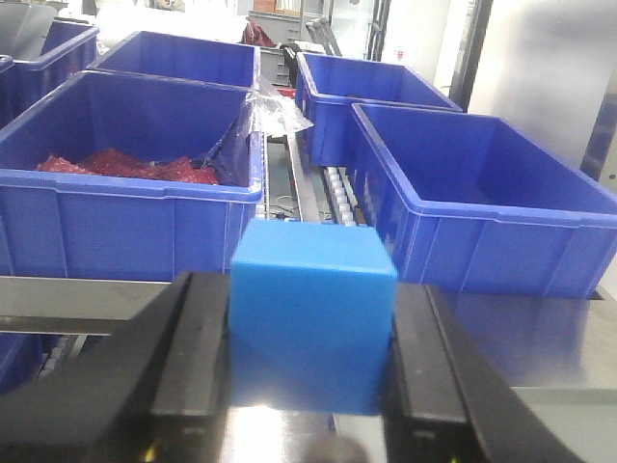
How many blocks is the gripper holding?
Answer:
one
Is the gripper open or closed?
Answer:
closed on an object
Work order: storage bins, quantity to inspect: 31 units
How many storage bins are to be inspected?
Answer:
31 units
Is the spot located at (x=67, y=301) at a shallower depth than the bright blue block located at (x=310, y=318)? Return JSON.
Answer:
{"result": false}
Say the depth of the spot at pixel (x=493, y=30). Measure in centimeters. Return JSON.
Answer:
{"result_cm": 136.3}
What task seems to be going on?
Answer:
moving a block near bins
